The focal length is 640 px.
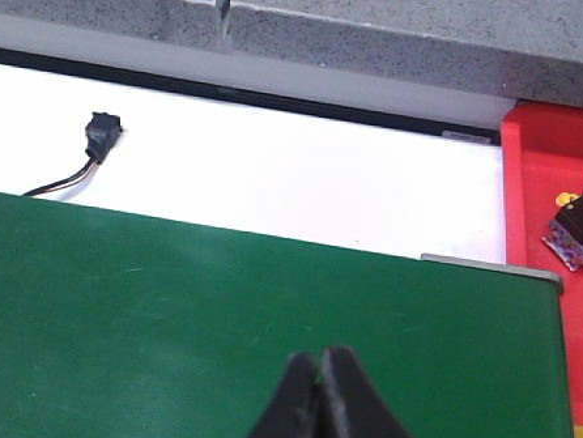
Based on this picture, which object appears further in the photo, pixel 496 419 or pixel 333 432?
pixel 496 419

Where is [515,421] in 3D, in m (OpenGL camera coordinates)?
(0.105, -0.094, -0.297)

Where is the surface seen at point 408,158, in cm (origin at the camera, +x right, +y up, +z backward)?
(9.1, 4.7, -49.6)

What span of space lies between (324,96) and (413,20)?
0.319 ft

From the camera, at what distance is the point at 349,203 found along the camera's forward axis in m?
0.465

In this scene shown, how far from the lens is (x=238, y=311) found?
32.6cm

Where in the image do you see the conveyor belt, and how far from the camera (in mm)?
(162,318), 322 mm

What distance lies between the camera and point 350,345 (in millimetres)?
318

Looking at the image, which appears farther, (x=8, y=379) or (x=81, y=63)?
(x=81, y=63)

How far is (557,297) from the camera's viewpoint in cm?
34.1

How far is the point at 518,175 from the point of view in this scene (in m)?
0.447

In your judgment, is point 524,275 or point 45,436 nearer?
point 45,436

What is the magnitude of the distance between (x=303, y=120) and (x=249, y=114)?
44 mm

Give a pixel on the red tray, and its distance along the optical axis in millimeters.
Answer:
[528,188], 477 millimeters

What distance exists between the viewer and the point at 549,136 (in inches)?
19.08

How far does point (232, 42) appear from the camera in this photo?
1.540ft

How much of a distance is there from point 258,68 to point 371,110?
9.6cm

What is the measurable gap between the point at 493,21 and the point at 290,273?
0.245 meters

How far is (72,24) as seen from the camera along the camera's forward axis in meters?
0.484
